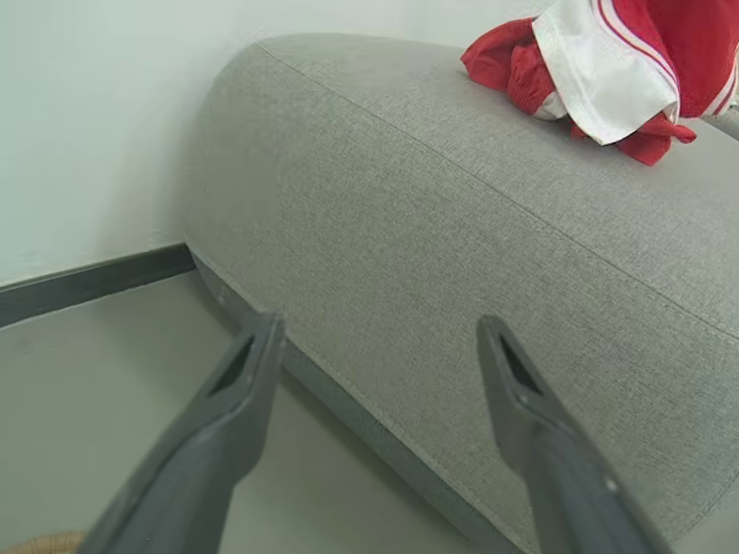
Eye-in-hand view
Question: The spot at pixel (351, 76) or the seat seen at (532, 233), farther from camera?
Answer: The spot at pixel (351, 76).

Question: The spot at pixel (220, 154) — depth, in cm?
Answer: 45.3 centimetres.

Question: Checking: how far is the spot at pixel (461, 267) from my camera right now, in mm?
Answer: 338 millimetres.

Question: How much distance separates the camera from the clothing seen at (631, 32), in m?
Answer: 0.352 metres.

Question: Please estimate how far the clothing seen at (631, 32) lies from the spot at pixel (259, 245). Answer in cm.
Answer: 33.9 centimetres.

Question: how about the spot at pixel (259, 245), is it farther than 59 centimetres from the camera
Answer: No.

